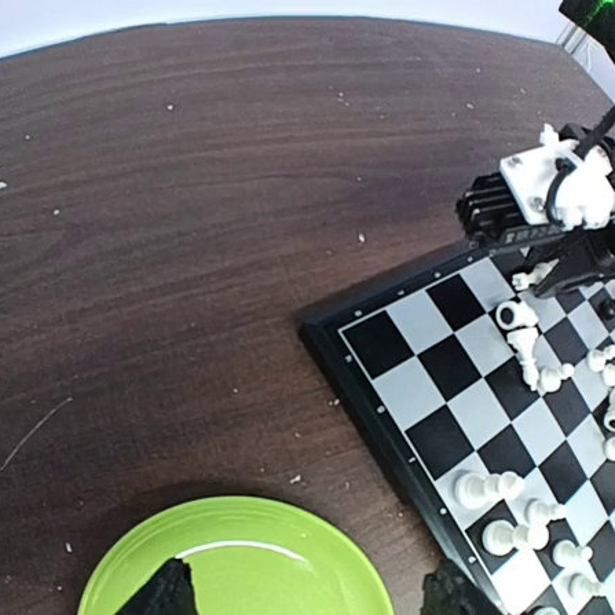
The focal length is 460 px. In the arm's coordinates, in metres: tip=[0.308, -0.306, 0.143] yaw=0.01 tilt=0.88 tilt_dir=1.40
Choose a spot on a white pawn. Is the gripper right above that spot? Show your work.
White pawn: at (502, 537)
Spot straight below the gripper: (255, 563)
Offset right in the image ≈ 0.129 m
Offset up in the image ≈ 0.008 m
Image right, in the arm's axes = (cos(yaw), sin(yaw)) = (cos(0.01), sin(0.01)) = (1.000, 0.010)
Image up, in the arm's axes = (-sin(yaw), cos(yaw)) = (-0.010, 1.000)
Move = offset right × image right + offset up × image up = 0.129 × (1.000, 0.010) + 0.008 × (-0.010, 1.000) = (0.129, 0.009) m
Target = tip + move = (0.308, -0.306) + (0.129, 0.009) = (0.437, -0.297) m
Distance to move = √(0.129² + 0.009²) = 0.129 m
Lined up (within 0.02 m)? 0.129 ≥ 0.02, so no
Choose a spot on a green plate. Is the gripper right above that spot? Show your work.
Green plate: at (288, 590)
Spot straight below the gripper: (255, 563)
Offset right in the image ≈ 0.017 m
Offset up in the image ≈ -0.014 m
Image right, in the arm's axes = (cos(yaw), sin(yaw)) = (cos(0.01), sin(0.01)) = (1.000, 0.010)
Image up, in the arm's axes = (-sin(yaw), cos(yaw)) = (-0.010, 1.000)
Move = offset right × image right + offset up × image up = 0.017 × (1.000, 0.010) + (-0.014) × (-0.010, 1.000) = (0.017, -0.014) m
Target = tip + move = (0.308, -0.306) + (0.017, -0.014) = (0.325, -0.320) m
Distance to move = √(0.017² + (-0.014)²) = 0.022 m
Lined up (within 0.02 m)? 0.022 ≥ 0.02, so no
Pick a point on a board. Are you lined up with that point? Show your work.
Board: at (413, 354)
Spot straight below the gripper: (255, 563)
Offset right in the image ≈ 0.083 m
Offset up in the image ≈ 0.111 m
Image right, in the arm's axes = (cos(yaw), sin(yaw)) = (cos(0.01), sin(0.01)) = (1.000, 0.010)
Image up, in the arm's axes = (-sin(yaw), cos(yaw)) = (-0.010, 1.000)
Move = offset right × image right + offset up × image up = 0.083 × (1.000, 0.010) + 0.111 × (-0.010, 1.000) = (0.082, 0.112) m
Target = tip + move = (0.308, -0.306) + (0.082, 0.112) = (0.390, -0.194) m
Distance to move = √(0.082² + 0.112²) = 0.139 m
Lined up (within 0.02 m)? 0.139 ≥ 0.02, so no
